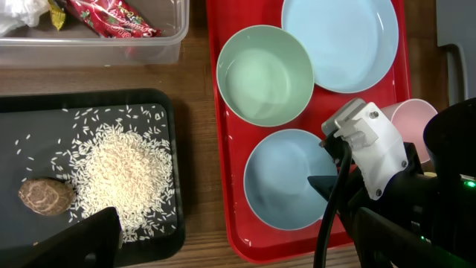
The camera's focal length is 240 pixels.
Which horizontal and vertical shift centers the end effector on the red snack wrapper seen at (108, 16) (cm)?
left 14.3 / up 7.4
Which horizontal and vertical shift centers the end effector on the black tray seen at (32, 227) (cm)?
left 23.0 / down 13.7
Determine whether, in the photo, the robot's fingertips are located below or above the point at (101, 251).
above
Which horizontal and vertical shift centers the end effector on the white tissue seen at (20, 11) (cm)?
left 22.8 / up 7.8
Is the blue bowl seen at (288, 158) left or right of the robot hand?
right
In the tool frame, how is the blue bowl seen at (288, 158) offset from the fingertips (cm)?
right 6.8 / down 10.2 / forward 21.1
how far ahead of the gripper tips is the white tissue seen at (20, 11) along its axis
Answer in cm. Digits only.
21.0
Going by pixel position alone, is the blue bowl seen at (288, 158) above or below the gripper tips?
above
